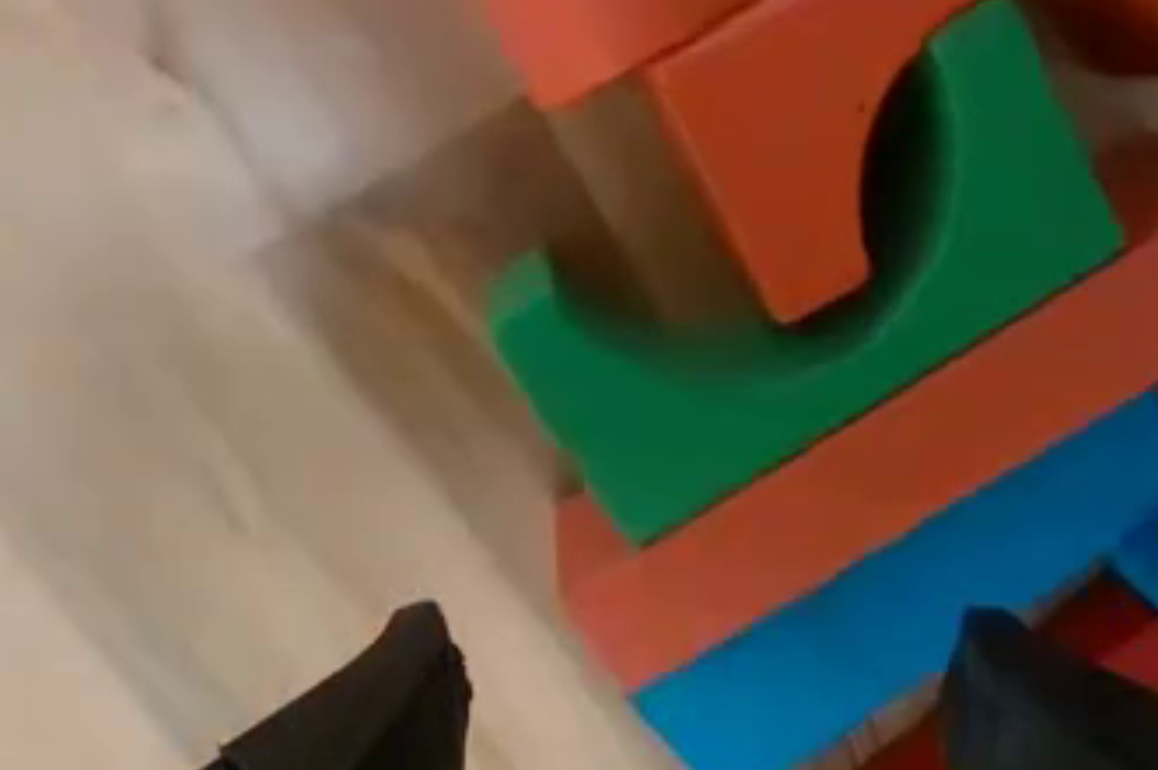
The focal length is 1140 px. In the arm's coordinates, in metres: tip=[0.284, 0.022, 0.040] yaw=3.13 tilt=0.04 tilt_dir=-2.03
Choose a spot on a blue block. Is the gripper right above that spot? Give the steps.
Blue block: at (760, 705)
Spot straight below the gripper: (686, 608)
Error right in the image ≈ 0.010 m
Error up in the image ≈ -0.019 m
Image right, in the arm's axes = (cos(yaw), sin(yaw)) = (cos(3.13), sin(3.13)) = (-1.000, 0.012)
Image up, in the arm's axes = (-sin(yaw), cos(yaw)) = (-0.012, -1.000)
Move = error right * image right + error up * image up = 0.010 * (-1.000, 0.012) + (-0.019) * (-0.012, -1.000) = (-0.010, 0.019) m
New position = tip + move = (0.284, 0.022) + (-0.010, 0.019) = (0.274, 0.041) m
Length of the move = sqrt((-0.010)^2 + 0.019^2) = 0.021 m
Lined up (within 0.02 m)? 0.021 >= 0.02, so no
